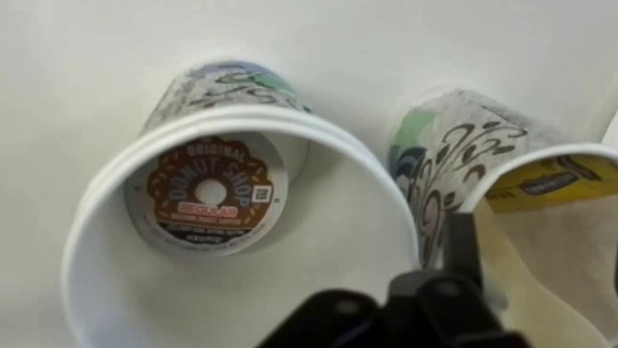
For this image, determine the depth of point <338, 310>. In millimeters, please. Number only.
117
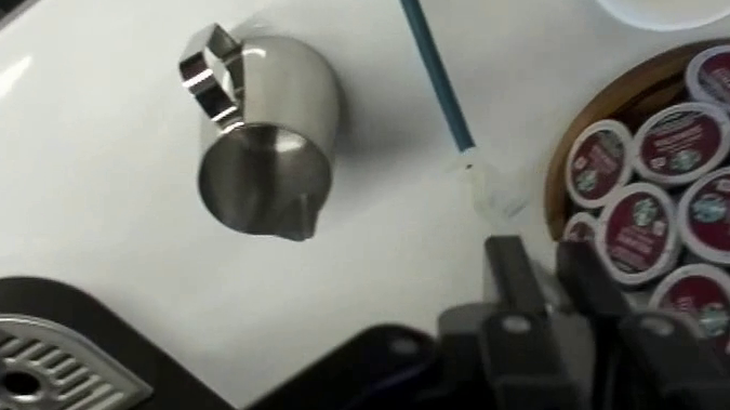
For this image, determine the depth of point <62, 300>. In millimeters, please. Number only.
524
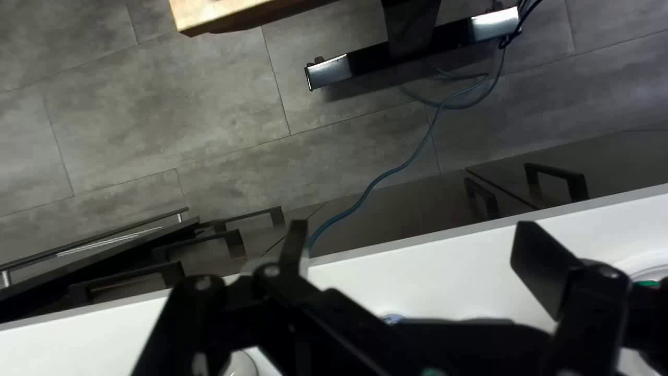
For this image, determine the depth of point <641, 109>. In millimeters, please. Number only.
1043
